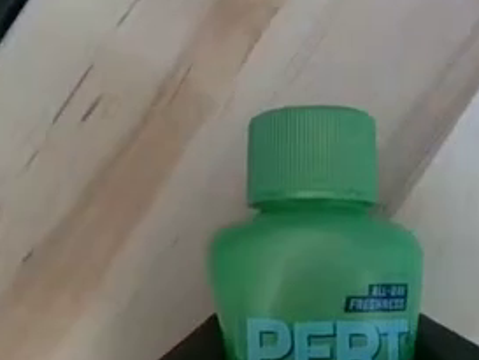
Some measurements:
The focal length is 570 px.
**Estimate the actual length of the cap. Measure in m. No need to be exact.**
0.02 m

